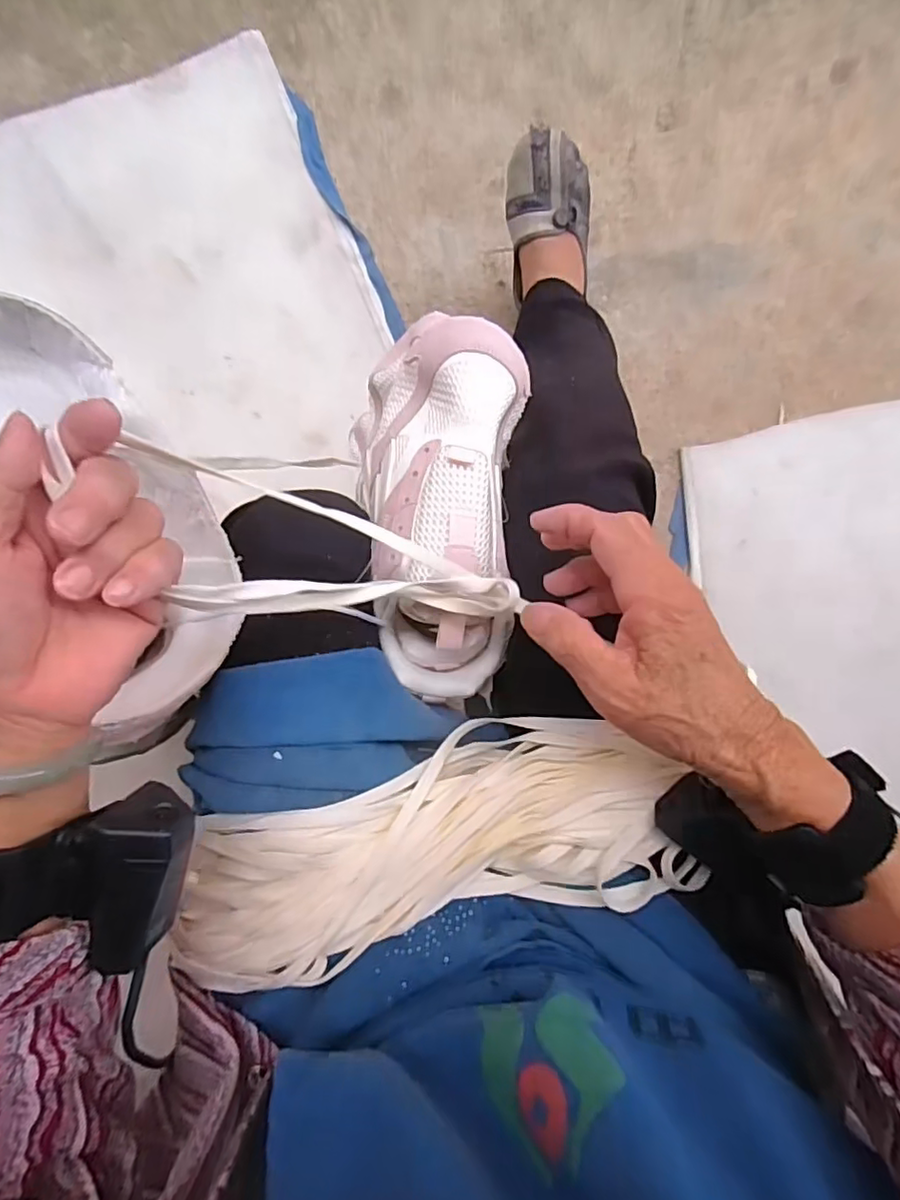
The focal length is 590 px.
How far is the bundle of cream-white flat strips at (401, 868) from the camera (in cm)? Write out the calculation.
Edges: (184, 886), (688, 769)
Physical size parallel to the image plane ≈ 29.4 cm
Size in the image = sqrt((688 - 184)^2 + (886 - 769)^2) = 517 px
Distance = focal length * physical size / size in the image = 590 * 29.4 / 517 = 33.6 cm
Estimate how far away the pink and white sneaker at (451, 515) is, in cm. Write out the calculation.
Edges: (451, 315), (419, 698)
Physical size parallel to the image plane ≈ 22.6 cm
Size in the image = sqrt((451 - 419)^2 + (698 - 315)^2) = 384 px
Distance = focal length * physical size / size in the image = 590 * 22.6 / 384 = 34.7 cm
